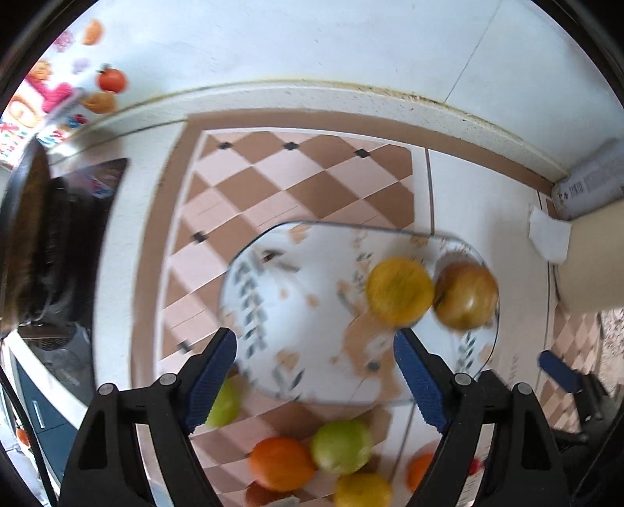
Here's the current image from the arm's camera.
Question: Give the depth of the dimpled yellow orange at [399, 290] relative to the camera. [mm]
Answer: Around 169 mm.

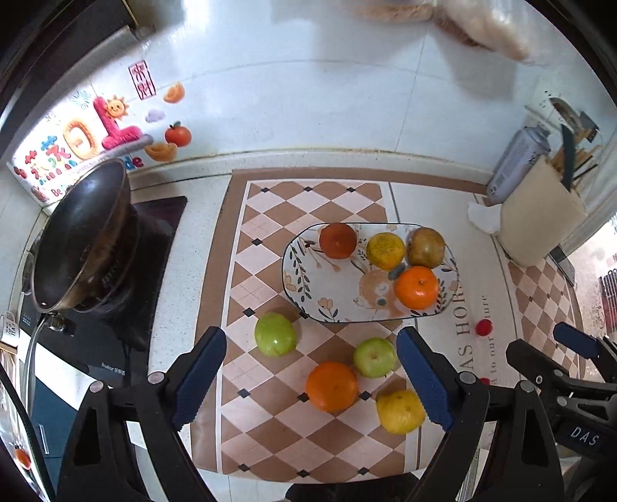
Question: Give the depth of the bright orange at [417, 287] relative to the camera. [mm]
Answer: Around 295 mm.

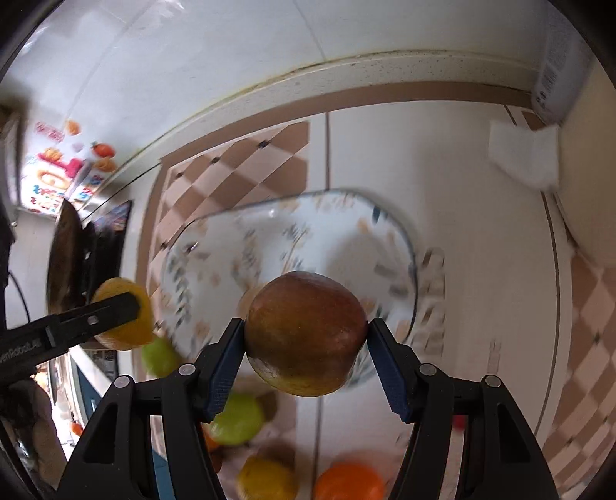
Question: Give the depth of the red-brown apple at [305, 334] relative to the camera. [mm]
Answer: Around 88 mm.

